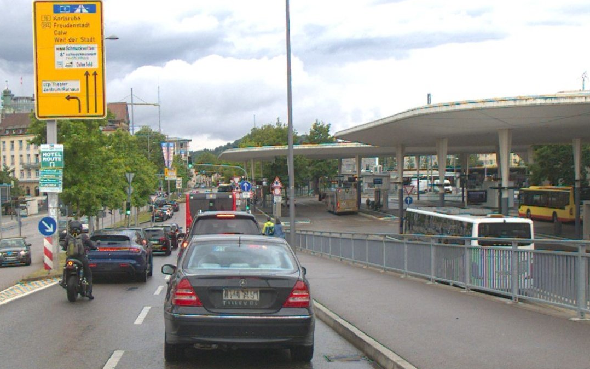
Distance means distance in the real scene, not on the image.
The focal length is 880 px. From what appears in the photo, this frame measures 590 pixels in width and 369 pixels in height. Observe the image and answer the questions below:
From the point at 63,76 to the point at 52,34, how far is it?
135cm

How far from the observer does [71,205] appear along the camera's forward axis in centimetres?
4127

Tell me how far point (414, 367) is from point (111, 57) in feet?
73.0

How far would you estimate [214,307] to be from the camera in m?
9.11

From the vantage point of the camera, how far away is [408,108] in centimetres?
4486

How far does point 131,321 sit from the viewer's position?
13.9 m

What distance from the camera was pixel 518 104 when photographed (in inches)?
1497

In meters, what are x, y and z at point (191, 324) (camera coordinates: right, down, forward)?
(-1.06, 1.37, 9.01)

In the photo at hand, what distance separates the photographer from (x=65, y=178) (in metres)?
38.7

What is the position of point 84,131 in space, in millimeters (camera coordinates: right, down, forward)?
(-9197, -2230, 38036)

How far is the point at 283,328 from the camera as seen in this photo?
911cm

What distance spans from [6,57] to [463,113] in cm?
2066

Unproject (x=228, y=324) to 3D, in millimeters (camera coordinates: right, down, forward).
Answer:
(-690, 1388, 9121)

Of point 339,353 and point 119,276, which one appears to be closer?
point 339,353

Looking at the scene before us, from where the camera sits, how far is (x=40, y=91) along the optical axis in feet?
93.4

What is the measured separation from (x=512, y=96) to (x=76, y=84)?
19047 millimetres

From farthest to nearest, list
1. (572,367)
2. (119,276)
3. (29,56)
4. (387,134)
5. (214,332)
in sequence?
1. (387,134)
2. (29,56)
3. (119,276)
4. (214,332)
5. (572,367)

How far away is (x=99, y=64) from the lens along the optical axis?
94.3 ft

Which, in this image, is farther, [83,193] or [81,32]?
[83,193]

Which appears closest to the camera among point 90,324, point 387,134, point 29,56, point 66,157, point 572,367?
point 572,367

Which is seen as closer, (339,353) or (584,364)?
(584,364)

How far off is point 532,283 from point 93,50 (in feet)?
61.9

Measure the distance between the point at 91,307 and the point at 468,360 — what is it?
29.9 ft
